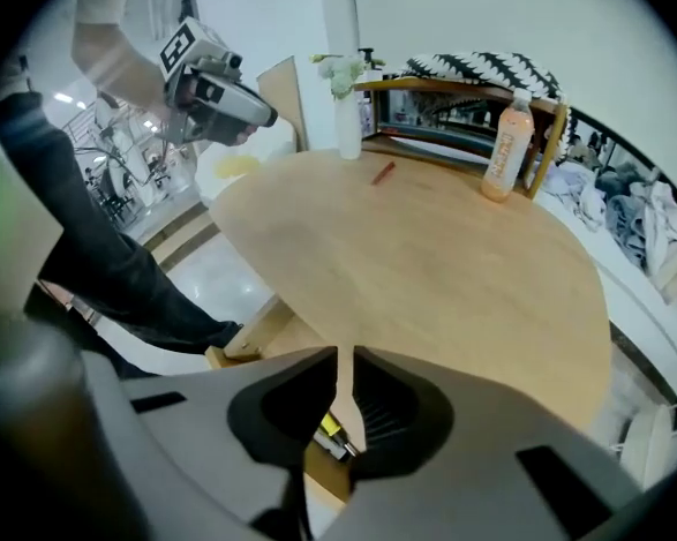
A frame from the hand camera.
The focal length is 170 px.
- the yellow pen at pixel (330, 425) observed depth (cm): 19.7
- point (362, 231) observed depth (cm): 26.5
- point (256, 144) observed depth (cm): 116.9
- point (393, 187) observed depth (cm): 34.0
- point (451, 224) observed depth (cm): 24.7
- point (258, 269) observed depth (cm): 25.0
